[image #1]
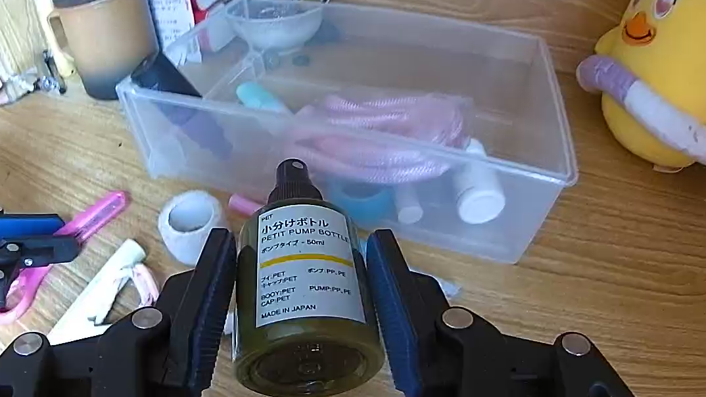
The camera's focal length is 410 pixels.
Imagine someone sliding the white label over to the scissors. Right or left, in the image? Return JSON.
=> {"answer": "left"}
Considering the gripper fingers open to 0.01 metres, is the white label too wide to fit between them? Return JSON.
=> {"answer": true}
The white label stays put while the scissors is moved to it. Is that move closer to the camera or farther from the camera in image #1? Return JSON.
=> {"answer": "closer"}
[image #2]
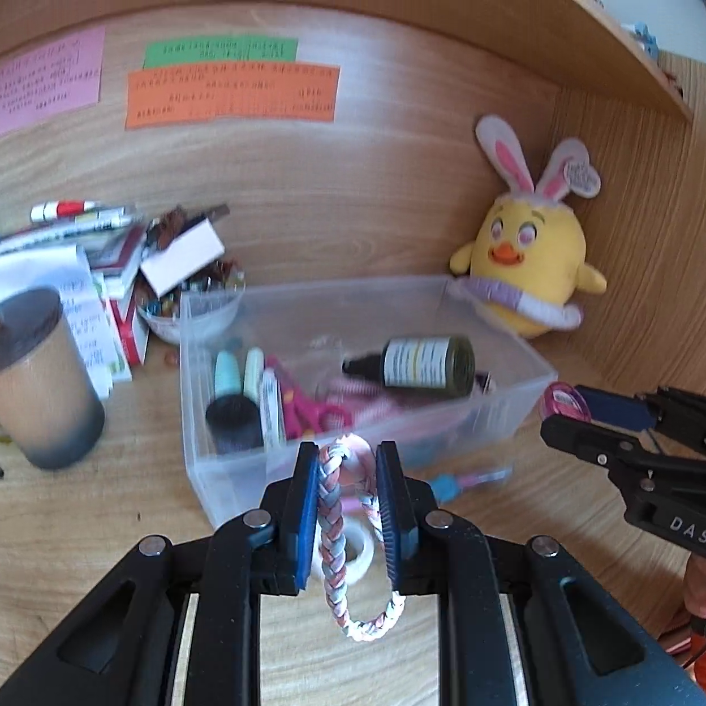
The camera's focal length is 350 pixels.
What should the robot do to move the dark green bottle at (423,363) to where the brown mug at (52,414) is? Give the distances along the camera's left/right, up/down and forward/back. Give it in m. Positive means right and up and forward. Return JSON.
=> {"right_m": -0.243, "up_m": -0.034, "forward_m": -0.036}
